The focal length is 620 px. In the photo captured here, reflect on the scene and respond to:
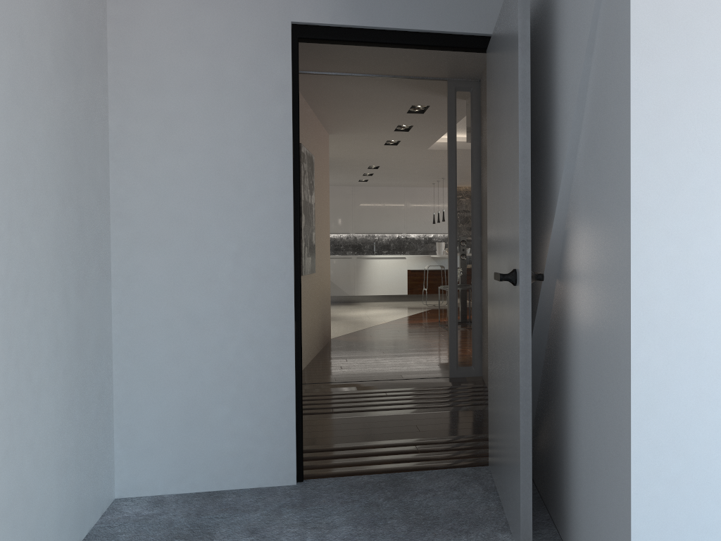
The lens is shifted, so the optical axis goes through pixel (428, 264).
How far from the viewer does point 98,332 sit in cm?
249

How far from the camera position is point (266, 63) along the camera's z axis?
9.06 ft

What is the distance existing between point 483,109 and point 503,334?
292cm

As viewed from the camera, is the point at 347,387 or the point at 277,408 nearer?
the point at 277,408

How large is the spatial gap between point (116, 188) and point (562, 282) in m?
1.91

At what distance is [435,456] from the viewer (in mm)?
3193

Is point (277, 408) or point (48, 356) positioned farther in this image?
point (277, 408)

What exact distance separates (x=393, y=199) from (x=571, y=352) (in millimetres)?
11682

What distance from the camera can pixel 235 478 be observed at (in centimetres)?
277

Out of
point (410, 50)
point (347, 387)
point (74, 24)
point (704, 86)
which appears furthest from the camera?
point (347, 387)

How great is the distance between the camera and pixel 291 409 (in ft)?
9.22

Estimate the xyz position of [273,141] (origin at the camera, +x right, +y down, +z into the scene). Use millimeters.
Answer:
(-694, -551, 2774)

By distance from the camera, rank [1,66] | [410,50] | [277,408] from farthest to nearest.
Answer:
[410,50]
[277,408]
[1,66]

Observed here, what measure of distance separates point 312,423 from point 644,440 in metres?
2.71

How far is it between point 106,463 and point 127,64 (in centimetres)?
168

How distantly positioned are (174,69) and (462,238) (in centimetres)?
296

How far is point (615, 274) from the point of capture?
1.62 m

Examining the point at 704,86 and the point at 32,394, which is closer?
the point at 704,86

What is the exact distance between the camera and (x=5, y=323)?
172cm

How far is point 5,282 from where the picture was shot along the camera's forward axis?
1726 mm

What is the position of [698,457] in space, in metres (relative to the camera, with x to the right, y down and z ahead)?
(0.66, 0.47, 1.52)

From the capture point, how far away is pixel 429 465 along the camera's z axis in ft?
10.1

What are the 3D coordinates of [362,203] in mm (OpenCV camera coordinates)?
(-1426, -1328, 13462)
